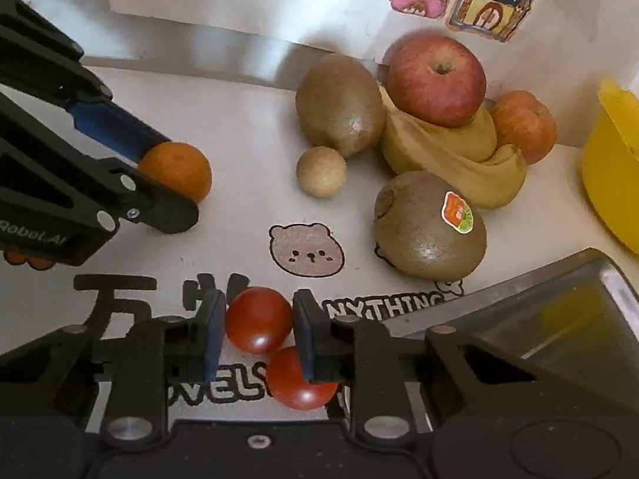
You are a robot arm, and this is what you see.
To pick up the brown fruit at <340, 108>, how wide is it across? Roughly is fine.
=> 2 inches.
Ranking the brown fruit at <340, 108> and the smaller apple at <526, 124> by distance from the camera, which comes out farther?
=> The smaller apple.
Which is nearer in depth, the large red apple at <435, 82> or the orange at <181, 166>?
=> The orange.
